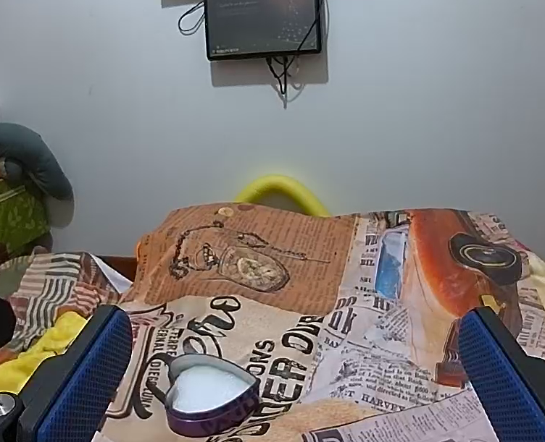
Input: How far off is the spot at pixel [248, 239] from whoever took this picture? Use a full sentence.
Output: The range from the camera to the spot at pixel [248, 239] is 902mm.
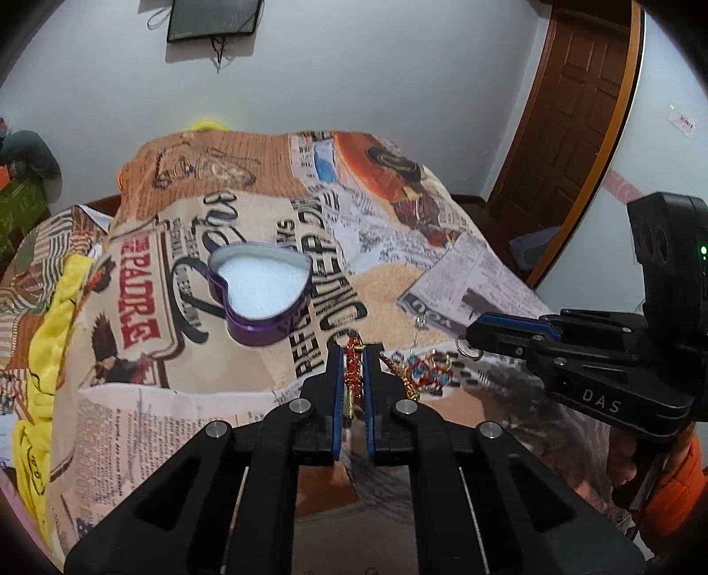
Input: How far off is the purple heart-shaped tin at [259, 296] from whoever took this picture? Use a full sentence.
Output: The range from the camera to the purple heart-shaped tin at [259, 296] is 222mm.
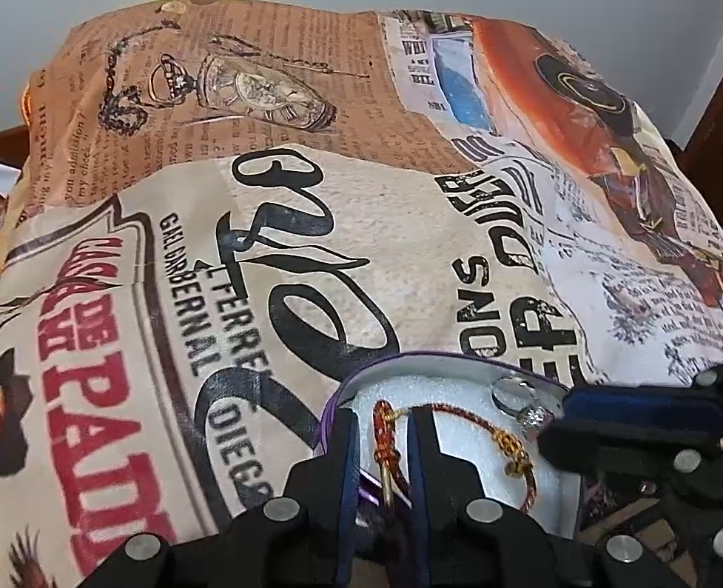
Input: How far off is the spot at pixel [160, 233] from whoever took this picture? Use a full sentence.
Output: The range from the camera to the spot at pixel [160, 233] is 260mm.
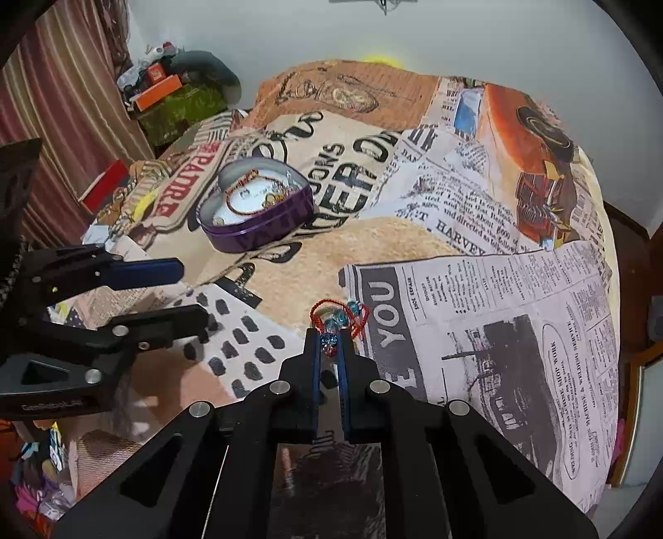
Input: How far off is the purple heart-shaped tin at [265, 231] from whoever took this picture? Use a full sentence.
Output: The range from the camera to the purple heart-shaped tin at [265, 231] is 210mm.
